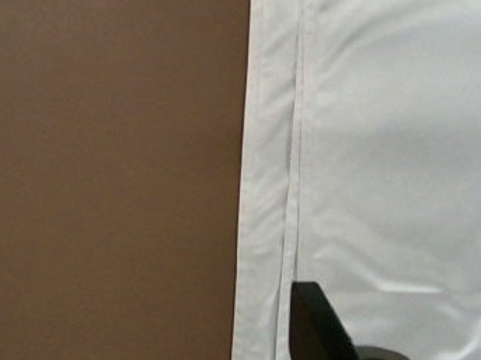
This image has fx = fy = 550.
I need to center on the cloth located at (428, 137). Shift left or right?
Hmm, right.
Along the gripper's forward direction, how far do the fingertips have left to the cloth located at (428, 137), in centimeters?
Roughly 30.8 cm.
